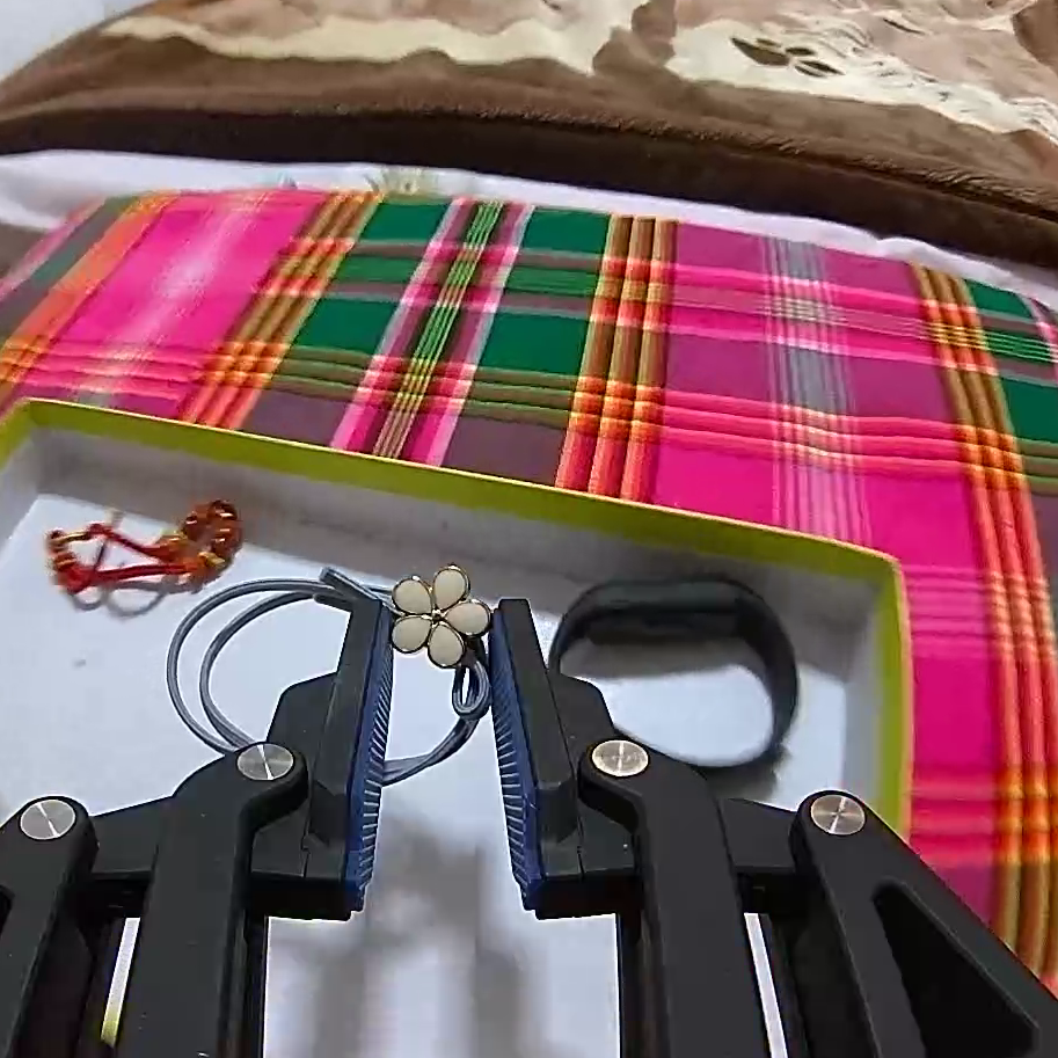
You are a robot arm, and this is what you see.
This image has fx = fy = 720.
- The plaid cloth near (x=924, y=417) is where the white flower has to end up. Which way does it move, left or right?
= right
- Seen from the camera, does the white flower appear farther or closer than the plaid cloth near (x=924, y=417)?
= closer
- Does the white flower span more than 26 mm in width?
= No.
